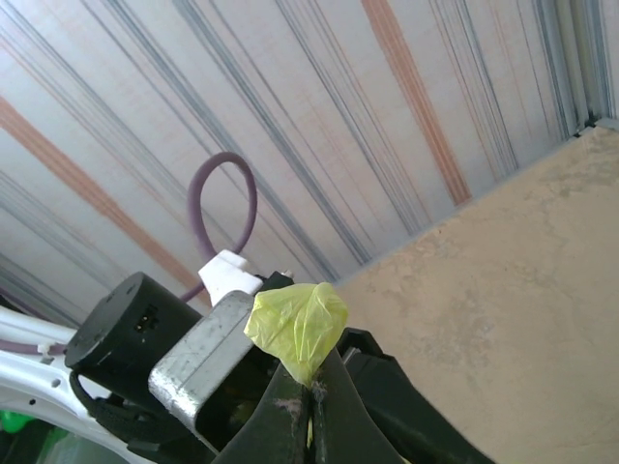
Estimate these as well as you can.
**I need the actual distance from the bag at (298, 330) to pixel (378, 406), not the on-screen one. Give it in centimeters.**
approximately 9.1 centimeters

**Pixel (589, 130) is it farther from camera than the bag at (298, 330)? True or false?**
true

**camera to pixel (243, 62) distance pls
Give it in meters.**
approximately 0.557 meters

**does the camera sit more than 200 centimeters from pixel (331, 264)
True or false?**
false

